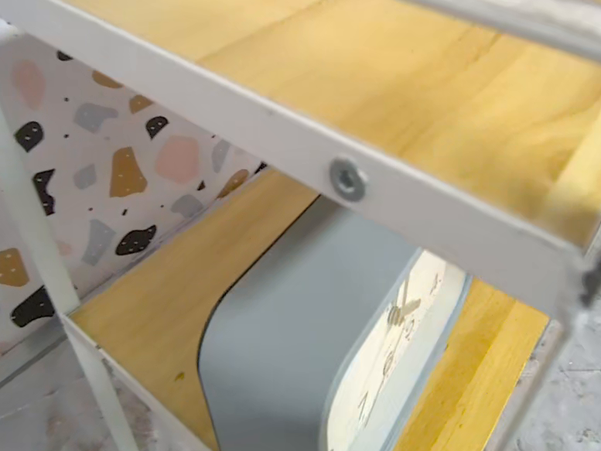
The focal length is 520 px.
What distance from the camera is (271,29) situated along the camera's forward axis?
0.355 ft

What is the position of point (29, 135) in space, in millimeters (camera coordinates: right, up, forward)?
(-203, 64, 400)

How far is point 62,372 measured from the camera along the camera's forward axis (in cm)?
43.3

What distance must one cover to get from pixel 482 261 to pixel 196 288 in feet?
0.738

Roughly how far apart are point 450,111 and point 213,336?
92 millimetres

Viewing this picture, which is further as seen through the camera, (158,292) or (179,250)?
(179,250)

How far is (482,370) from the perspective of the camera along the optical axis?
0.251 metres

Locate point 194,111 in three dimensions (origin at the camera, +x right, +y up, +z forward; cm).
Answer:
(-2.1, 2.1, 10.3)

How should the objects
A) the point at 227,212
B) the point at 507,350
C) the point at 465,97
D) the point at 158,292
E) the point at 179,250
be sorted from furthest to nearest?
the point at 227,212 > the point at 179,250 > the point at 158,292 > the point at 507,350 > the point at 465,97

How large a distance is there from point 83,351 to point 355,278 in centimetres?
20.3

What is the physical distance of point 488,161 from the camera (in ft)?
0.252

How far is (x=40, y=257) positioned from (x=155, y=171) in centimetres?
28.0

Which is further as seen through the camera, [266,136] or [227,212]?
[227,212]

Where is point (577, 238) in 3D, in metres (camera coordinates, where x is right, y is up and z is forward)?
(0.036, -0.002, 0.065)

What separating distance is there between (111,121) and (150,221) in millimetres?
119

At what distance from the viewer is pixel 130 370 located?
9.77 inches

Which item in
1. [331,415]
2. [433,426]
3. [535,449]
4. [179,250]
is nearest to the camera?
[331,415]

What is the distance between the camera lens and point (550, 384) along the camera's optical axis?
0.424 meters

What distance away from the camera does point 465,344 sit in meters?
0.260

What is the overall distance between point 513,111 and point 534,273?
0.099 ft

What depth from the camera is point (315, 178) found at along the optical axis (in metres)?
0.089

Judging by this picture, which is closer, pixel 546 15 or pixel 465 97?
pixel 546 15

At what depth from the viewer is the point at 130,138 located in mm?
476
